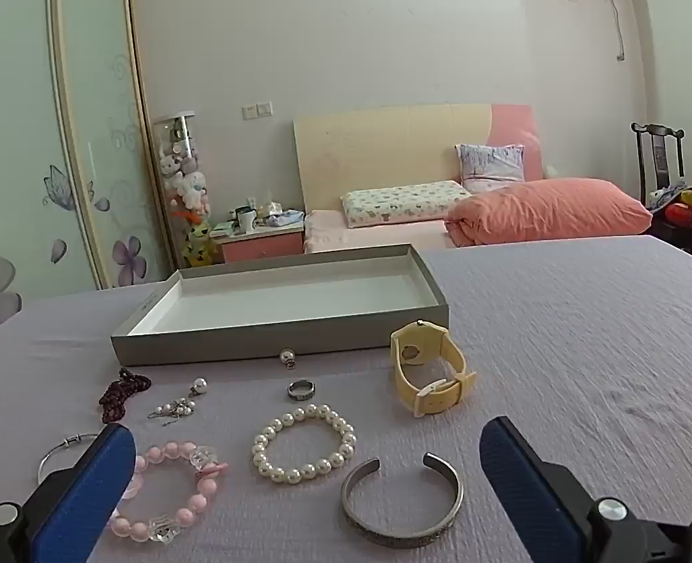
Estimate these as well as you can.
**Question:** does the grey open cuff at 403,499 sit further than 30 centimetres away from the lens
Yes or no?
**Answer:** No

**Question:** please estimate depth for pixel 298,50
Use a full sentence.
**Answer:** The range from the camera to pixel 298,50 is 215.8 centimetres.

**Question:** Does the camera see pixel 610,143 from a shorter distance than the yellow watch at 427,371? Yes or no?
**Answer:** No

